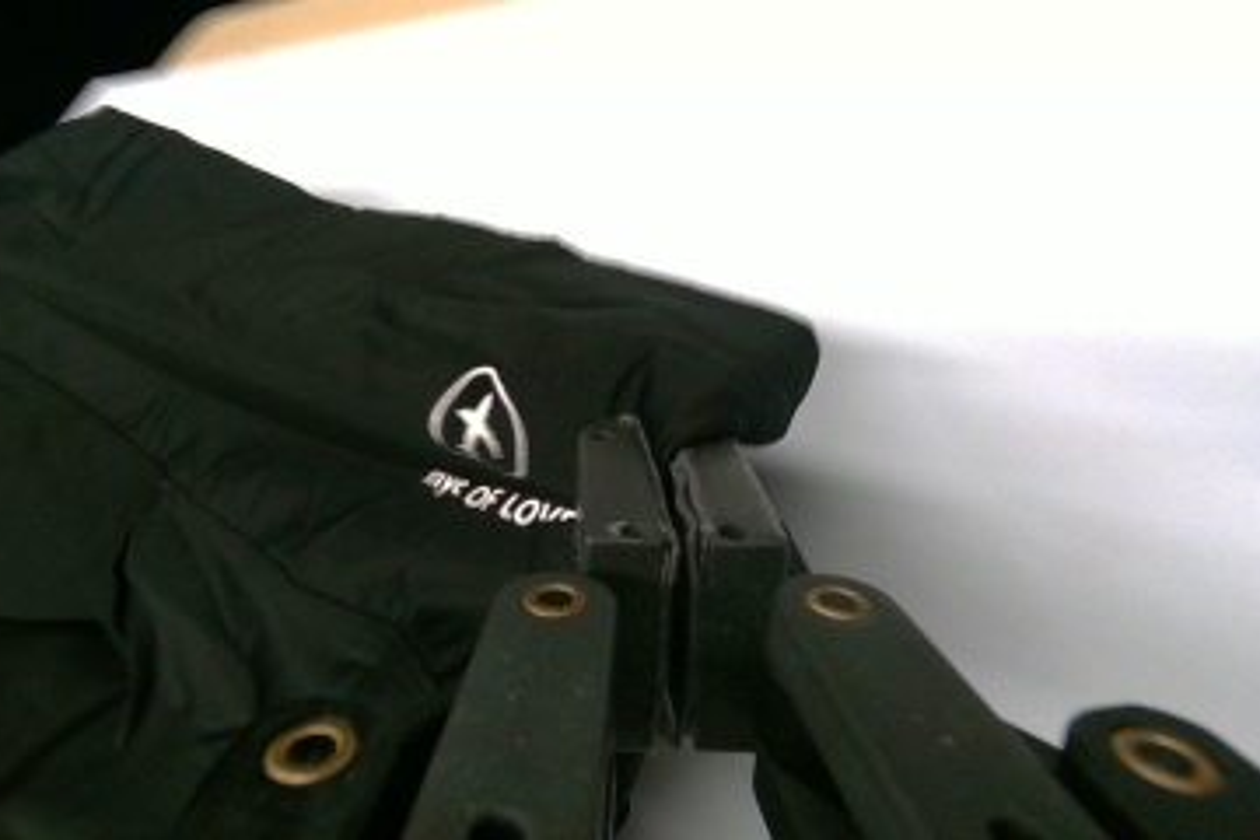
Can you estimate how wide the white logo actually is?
approximately 0.017 m

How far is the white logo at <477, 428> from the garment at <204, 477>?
approximately 0.084 m

